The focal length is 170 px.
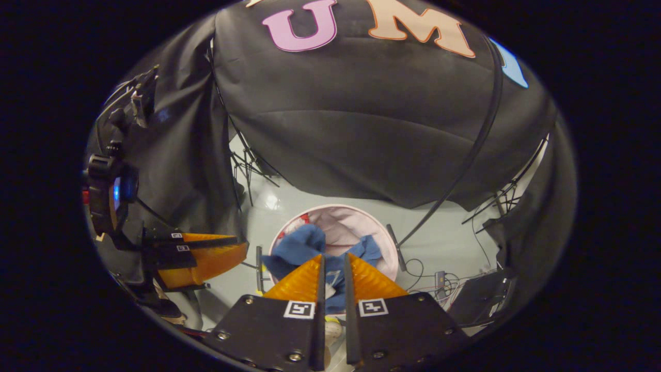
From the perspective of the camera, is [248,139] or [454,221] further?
[454,221]

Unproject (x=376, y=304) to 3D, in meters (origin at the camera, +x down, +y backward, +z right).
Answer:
(0.071, -0.067, 0.025)

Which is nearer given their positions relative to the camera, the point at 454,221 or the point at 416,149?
the point at 416,149

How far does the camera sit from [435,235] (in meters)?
0.870

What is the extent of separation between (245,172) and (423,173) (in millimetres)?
1071

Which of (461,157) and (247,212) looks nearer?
(461,157)

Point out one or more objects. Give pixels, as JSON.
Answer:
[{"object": "clothes", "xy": [304, 245]}]

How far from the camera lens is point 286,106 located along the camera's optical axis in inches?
22.05

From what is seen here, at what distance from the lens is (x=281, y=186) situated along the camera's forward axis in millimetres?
1160

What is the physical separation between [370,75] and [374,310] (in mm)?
588

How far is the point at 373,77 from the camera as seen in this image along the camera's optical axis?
38.7 cm

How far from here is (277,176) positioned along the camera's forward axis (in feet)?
3.937

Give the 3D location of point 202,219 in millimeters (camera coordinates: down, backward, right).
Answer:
(188, -699, -728)

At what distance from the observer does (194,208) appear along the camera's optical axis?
645 millimetres

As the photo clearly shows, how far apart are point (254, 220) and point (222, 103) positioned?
2.861 ft

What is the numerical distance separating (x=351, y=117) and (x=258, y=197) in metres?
0.917

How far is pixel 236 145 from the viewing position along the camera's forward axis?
89.5 centimetres

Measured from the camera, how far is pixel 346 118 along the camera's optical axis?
0.543 meters
